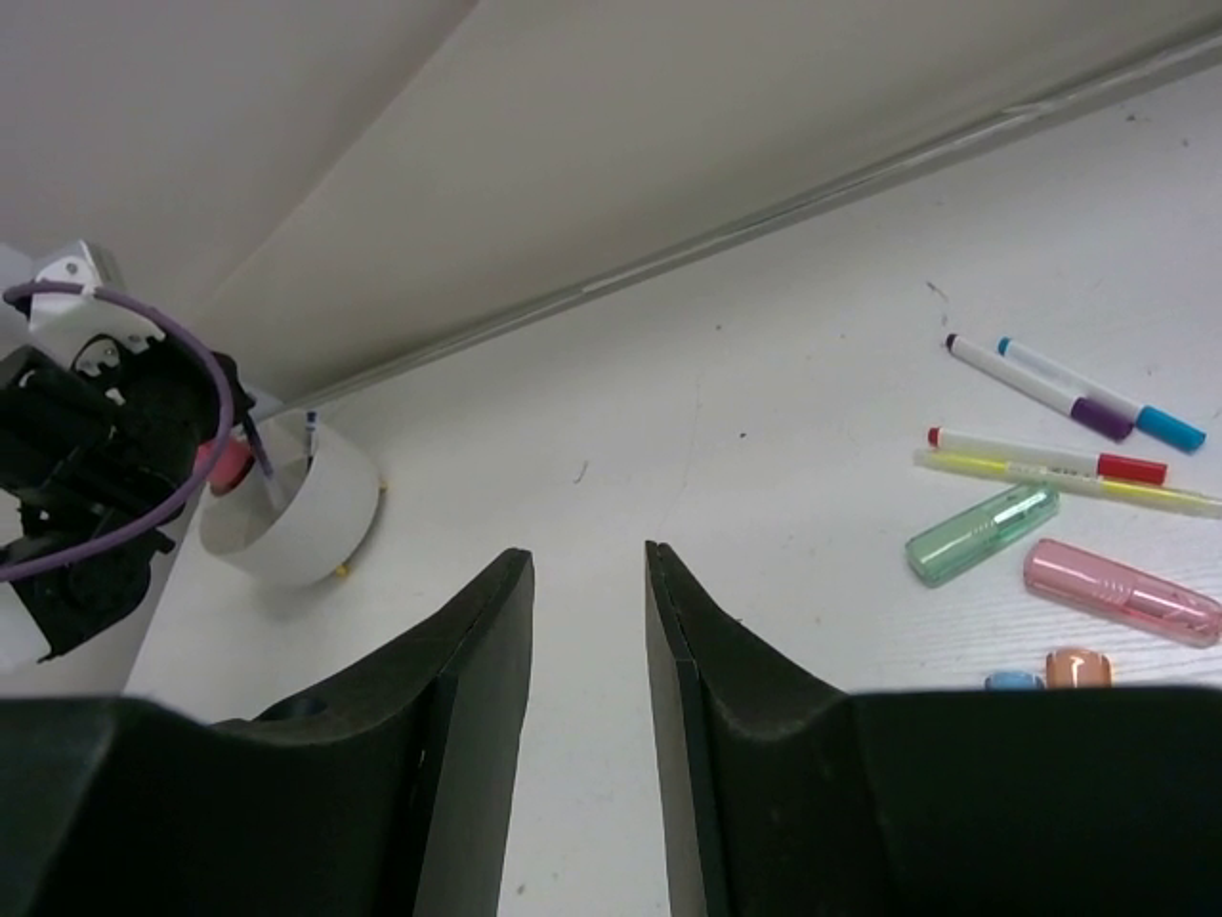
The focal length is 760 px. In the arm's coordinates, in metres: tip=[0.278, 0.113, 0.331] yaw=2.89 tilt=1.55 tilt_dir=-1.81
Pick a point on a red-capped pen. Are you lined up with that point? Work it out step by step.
Red-capped pen: pixel (1041, 457)
Where the gripper would land if lowered straight down: (927, 851)
Gap right in the picture ≈ 0.114 m
Gap up in the picture ≈ 0.188 m
Picture right, in the arm's axes = (cos(yaw), sin(yaw)) = (cos(2.89), sin(2.89)) = (-0.969, 0.249)
Picture up, in the arm's axes = (-sin(yaw), cos(yaw)) = (-0.249, -0.969)
Move = gap right × picture right + gap up × picture up = 0.114 × (-0.969, 0.249) + 0.188 × (-0.249, -0.969) = (-0.157, -0.154) m
Target = tip + move = (0.278, 0.113) + (-0.157, -0.154) = (0.121, -0.041) m
Length of the move = √((-0.157)² + (-0.154)²) = 0.220 m
Lined up (within 0.02 m)? 0.220 ≥ 0.02, so no
